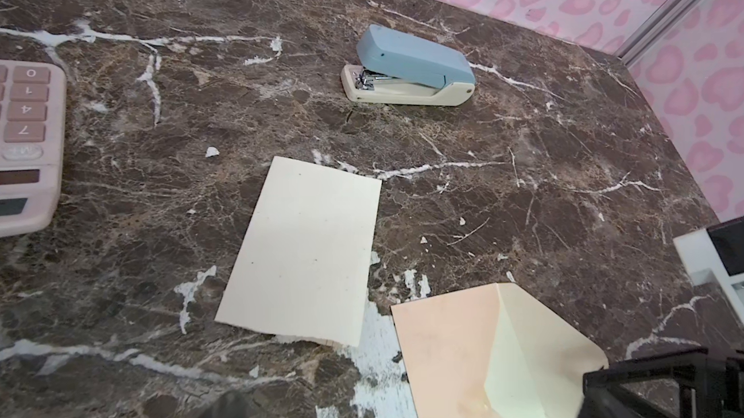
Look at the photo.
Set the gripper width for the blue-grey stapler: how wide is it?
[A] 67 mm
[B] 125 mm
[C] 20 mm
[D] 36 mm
[A]
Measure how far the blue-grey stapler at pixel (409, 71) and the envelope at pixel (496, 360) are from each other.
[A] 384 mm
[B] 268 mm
[B]
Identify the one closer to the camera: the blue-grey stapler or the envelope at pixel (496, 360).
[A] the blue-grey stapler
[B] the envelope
[B]
